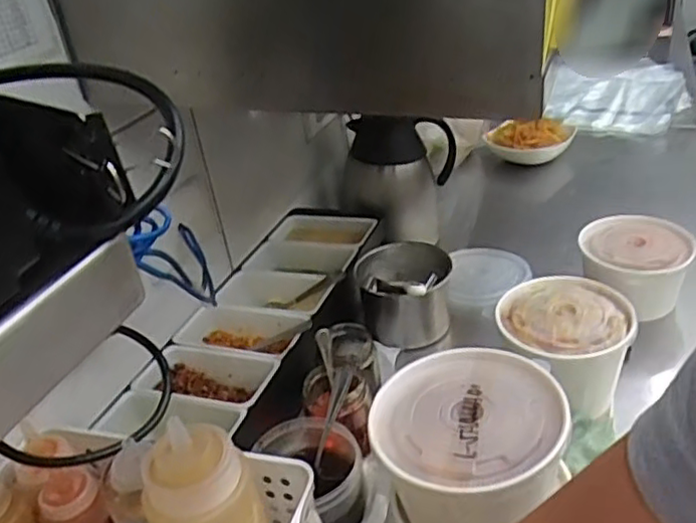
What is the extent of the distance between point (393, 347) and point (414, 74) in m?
0.384

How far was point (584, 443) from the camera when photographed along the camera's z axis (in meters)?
0.609

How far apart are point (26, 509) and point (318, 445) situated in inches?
10.08

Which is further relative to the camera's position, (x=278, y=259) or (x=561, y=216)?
(x=561, y=216)

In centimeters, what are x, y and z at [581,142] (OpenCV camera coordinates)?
(43.9, -22.4, 122.7)

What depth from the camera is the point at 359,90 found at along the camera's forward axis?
57.1 centimetres

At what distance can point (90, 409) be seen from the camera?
63.1cm

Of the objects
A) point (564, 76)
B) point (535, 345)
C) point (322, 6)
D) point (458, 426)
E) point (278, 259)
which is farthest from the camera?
point (564, 76)

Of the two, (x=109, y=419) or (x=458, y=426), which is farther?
(x=109, y=419)

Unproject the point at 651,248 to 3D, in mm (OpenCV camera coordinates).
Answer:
(366, -15, 781)

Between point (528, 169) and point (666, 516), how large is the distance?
1.035m

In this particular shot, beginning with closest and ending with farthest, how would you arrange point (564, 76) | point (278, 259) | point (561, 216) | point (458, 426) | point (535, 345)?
point (458, 426), point (535, 345), point (278, 259), point (561, 216), point (564, 76)

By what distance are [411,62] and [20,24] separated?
298 millimetres

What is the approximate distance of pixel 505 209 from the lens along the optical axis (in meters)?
1.170

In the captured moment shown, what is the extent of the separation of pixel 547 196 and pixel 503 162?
0.345 ft

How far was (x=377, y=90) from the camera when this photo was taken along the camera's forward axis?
1.836ft

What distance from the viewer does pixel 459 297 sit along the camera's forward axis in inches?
34.26

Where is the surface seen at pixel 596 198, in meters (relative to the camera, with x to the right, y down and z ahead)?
(0.474, -0.120, 1.243)

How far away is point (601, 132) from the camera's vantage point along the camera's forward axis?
1.271m

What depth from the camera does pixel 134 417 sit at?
670 mm

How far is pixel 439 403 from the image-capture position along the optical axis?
0.477 m

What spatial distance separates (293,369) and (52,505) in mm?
297

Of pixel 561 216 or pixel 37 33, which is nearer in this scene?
pixel 37 33
